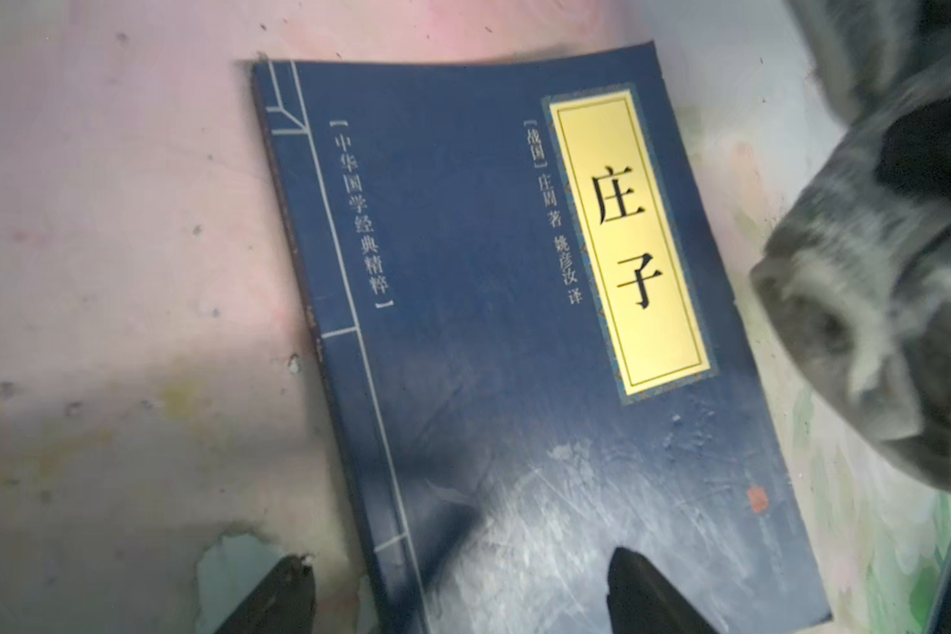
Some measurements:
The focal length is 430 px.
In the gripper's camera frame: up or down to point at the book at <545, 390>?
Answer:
up
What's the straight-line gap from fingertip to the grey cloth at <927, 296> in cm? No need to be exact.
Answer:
11
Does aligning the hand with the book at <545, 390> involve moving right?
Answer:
yes
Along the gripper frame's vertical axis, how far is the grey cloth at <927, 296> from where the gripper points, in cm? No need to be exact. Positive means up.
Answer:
5
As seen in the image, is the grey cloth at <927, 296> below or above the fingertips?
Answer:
above
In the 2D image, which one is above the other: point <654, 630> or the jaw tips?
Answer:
the jaw tips
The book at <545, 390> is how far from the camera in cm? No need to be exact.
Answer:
12
